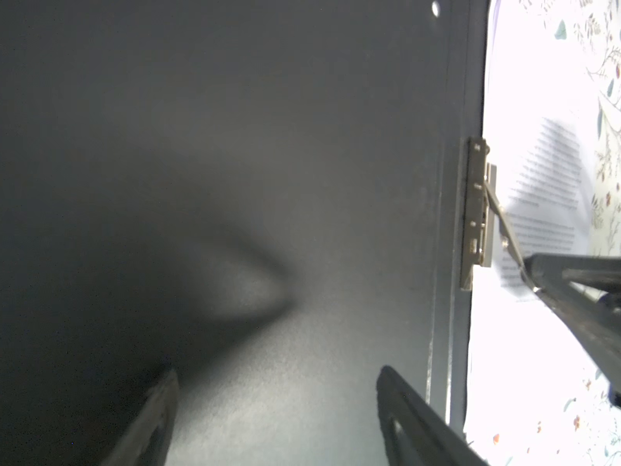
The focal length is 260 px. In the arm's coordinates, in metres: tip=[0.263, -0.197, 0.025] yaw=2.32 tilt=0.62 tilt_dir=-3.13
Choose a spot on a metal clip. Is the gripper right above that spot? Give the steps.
Metal clip: at (481, 172)
Where the gripper would land: (255, 363)
Gap right in the picture ≈ 0.164 m
Gap up in the picture ≈ 0.088 m
Picture right, in the arm's axes = (cos(yaw), sin(yaw)) = (cos(2.32), sin(2.32)) = (-0.681, 0.732)
Picture up, in the arm's axes = (-sin(yaw), cos(yaw)) = (-0.732, -0.681)
Move = gap right × picture right + gap up × picture up = 0.164 × (-0.681, 0.732) + 0.088 × (-0.732, -0.681) = (-0.176, 0.060) m
Target = tip + move = (0.263, -0.197) + (-0.176, 0.060) = (0.087, -0.137) m
Distance to move = √((-0.176)² + 0.060²) = 0.186 m
Lined up (within 0.02 m)? 0.186 ≥ 0.02, so no
